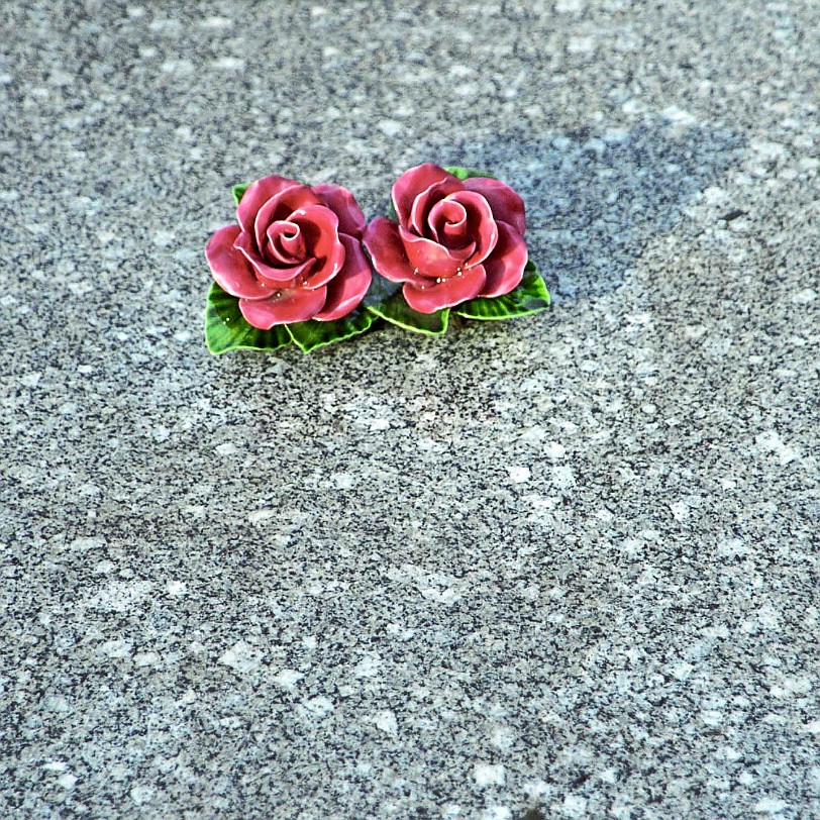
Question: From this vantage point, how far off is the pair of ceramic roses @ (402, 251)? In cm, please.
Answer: 67.8

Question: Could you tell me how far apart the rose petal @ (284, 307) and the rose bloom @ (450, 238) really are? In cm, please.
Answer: 7.3

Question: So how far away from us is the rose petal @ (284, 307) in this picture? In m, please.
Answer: 0.670

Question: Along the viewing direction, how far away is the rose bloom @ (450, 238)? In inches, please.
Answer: 26.3

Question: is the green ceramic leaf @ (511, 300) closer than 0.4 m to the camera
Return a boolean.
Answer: false

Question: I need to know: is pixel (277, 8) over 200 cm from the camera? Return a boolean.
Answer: false

